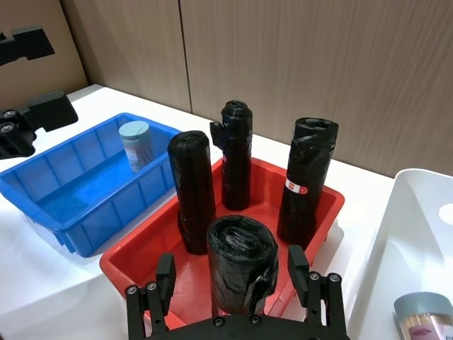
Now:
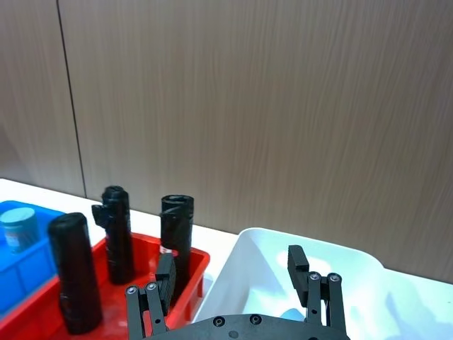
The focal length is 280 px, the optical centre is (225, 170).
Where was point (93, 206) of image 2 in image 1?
[211, 124]
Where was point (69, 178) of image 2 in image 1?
[175, 92]
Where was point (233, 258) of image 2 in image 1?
[386, 205]
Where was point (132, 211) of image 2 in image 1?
hidden
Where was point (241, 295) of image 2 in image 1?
[377, 246]
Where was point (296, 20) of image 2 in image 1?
out of view
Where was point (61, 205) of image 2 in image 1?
[169, 120]
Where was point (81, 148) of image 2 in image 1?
[188, 57]
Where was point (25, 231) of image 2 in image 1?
[141, 146]
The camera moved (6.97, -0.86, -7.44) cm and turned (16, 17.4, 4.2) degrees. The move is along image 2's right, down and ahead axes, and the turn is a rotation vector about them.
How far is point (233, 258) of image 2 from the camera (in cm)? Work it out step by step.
Same point in image 1: (386, 205)
Lens distortion: small
Corrected for the turn = (386, 205) rotated by (-16, -17.4, -4.2) degrees = (298, 272)
Disparity in x = 298 - 233 = 65 px
Pixels from centre = 298 - 225 = 73 px
Depth = (focal length · move right - pixels from centre · move ahead) / disparity = (280 · 6.97 - 73 · (-7.44)) / 65 = (1951.6 - (-543.12)) / 65 = 2494.72 / 65 = 38.4 cm
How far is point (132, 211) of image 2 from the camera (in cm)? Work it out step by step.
Same point in image 1: hidden, so can't triangulate
Estimated depth ≈ 66.8 cm
